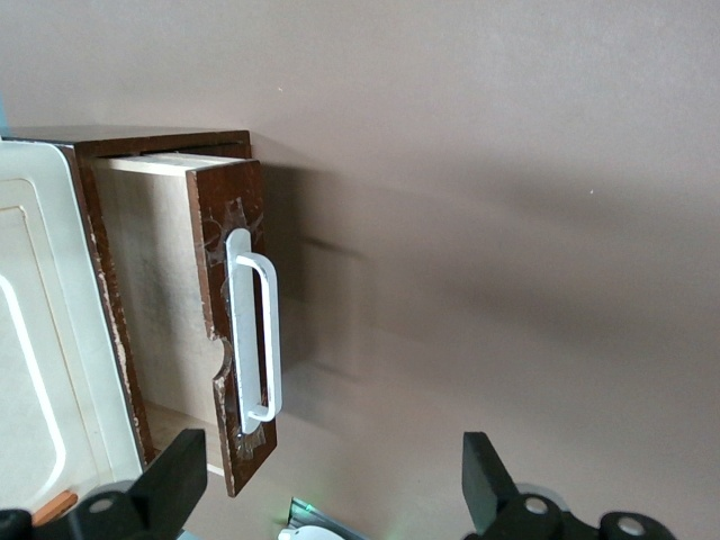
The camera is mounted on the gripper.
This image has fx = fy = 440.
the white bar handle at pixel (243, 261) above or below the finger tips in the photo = Above.
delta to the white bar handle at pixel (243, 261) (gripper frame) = Left: 8.7 cm, then up: 3.0 cm, then forward: 21.1 cm.
